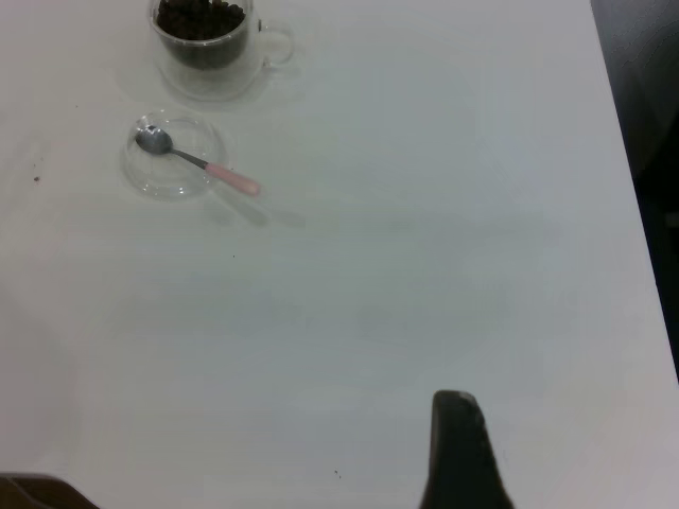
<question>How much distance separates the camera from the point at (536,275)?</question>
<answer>around 20 inches</answer>
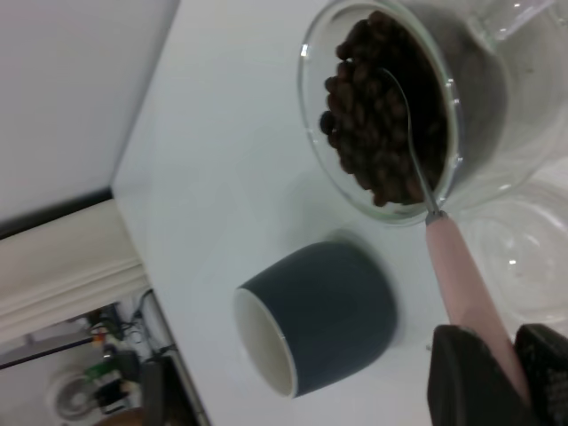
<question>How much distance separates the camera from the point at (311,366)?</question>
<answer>around 13 inches</answer>
